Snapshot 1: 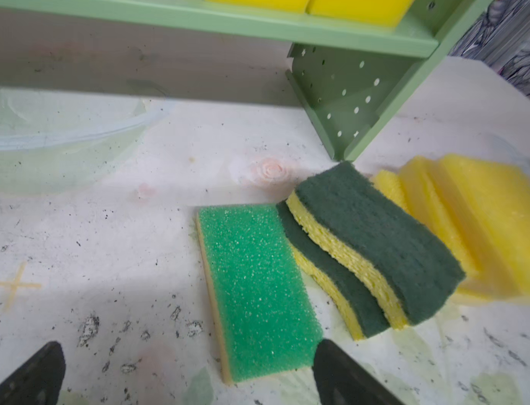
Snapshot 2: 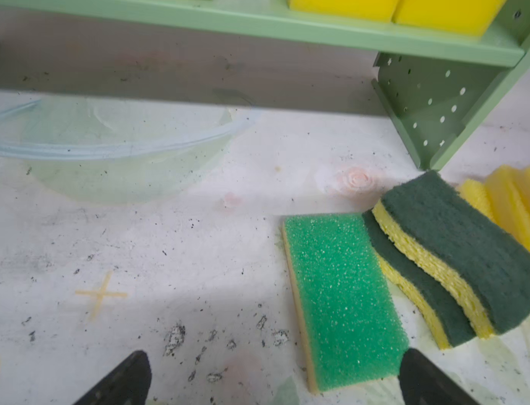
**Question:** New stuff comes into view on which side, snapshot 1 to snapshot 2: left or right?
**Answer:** left

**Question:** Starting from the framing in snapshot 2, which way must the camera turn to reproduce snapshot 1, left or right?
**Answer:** right

